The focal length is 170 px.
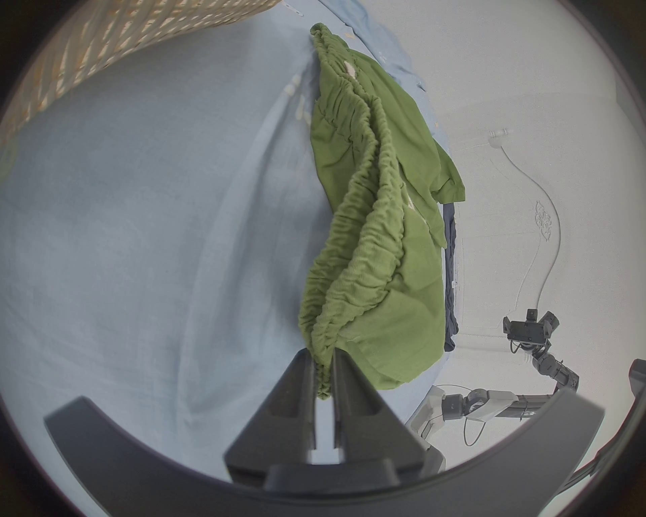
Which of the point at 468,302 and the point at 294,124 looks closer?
the point at 294,124

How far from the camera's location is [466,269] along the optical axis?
0.800 m

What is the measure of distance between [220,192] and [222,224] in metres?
0.015

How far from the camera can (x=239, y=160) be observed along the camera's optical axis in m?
0.073

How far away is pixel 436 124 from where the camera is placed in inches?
20.66

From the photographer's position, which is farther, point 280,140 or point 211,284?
point 280,140

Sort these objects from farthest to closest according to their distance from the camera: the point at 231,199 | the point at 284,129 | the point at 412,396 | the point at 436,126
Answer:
1. the point at 436,126
2. the point at 412,396
3. the point at 284,129
4. the point at 231,199

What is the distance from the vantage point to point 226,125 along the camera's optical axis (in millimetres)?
67

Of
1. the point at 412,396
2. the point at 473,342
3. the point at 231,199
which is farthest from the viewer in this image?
the point at 473,342

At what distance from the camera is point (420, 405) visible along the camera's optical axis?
13.13 inches

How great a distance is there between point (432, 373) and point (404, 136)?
59.9 cm

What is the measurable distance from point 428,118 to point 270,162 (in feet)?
2.498

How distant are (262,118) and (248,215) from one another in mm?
60

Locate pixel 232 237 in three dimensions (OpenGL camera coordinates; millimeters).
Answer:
(-40, 9, -72)

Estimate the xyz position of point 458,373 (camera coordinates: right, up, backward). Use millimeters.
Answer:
(653, -554, -609)

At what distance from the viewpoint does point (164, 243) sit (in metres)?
0.052

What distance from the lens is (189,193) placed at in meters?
0.058

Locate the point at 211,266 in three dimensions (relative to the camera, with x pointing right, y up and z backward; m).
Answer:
(-0.047, -0.003, -0.065)

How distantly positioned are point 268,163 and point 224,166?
0.025 metres

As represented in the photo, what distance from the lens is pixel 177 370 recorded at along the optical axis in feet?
0.163

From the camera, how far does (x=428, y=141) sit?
144 mm

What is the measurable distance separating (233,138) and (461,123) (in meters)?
1.867

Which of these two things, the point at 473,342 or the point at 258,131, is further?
the point at 473,342
